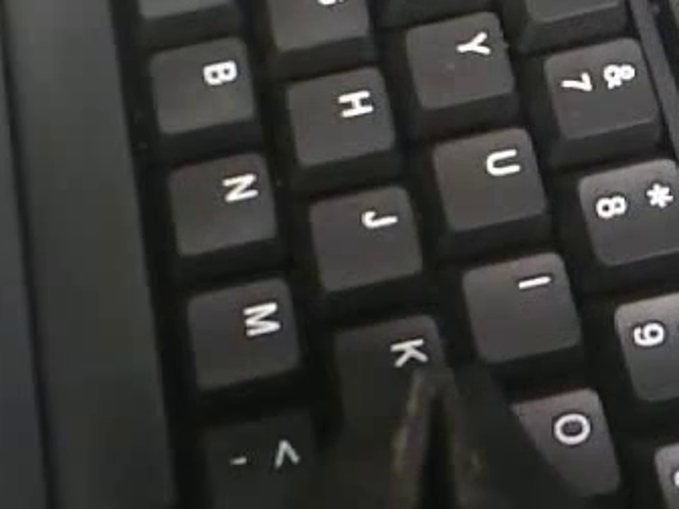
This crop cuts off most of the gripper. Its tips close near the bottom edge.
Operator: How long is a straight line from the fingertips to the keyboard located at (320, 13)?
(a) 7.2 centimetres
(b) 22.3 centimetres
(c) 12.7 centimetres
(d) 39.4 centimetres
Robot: (a)
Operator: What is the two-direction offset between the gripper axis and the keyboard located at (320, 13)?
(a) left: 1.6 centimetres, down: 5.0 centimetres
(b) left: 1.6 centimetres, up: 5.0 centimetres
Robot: (b)
